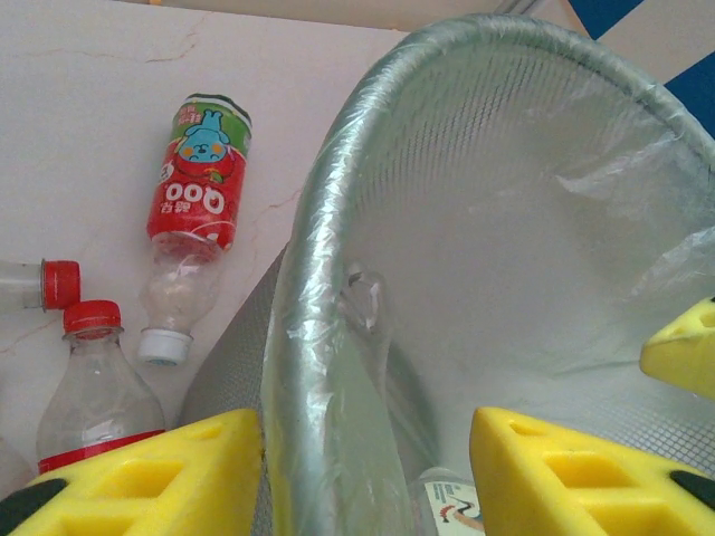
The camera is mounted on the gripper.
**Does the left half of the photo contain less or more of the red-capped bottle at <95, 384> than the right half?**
More.

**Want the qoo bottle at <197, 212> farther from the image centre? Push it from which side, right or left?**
Right.

